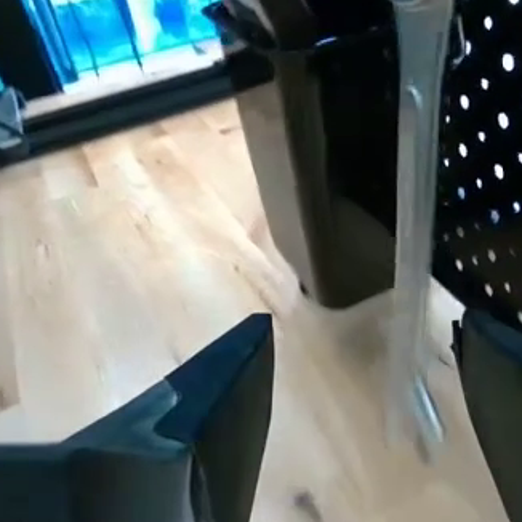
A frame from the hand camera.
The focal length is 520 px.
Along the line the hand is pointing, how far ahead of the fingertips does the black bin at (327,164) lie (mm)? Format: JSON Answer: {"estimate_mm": 104}
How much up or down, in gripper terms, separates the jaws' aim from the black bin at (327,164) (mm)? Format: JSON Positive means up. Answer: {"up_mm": 14}
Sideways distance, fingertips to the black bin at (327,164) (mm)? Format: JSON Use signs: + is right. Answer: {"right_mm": -8}
